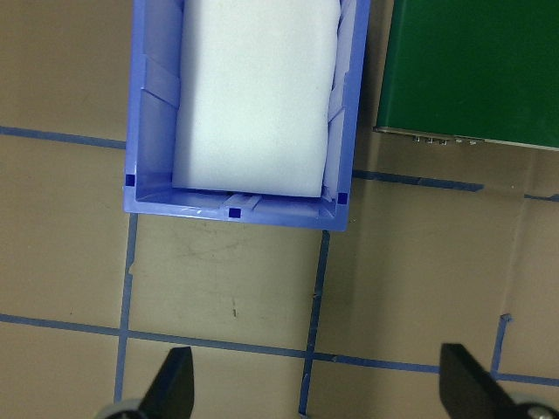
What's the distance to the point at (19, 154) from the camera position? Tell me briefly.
The point at (19, 154) sits 49.6 cm from the camera.

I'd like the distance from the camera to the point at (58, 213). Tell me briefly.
The point at (58, 213) lies at roughly 50.4 cm from the camera.

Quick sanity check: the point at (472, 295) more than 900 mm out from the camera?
No.

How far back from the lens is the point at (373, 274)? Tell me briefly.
Seen from the camera, the point at (373, 274) lies at a depth of 50.7 cm.

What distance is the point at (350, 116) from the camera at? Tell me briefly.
The estimated depth of the point at (350, 116) from the camera is 35.8 cm.

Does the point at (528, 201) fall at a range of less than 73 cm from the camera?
Yes.

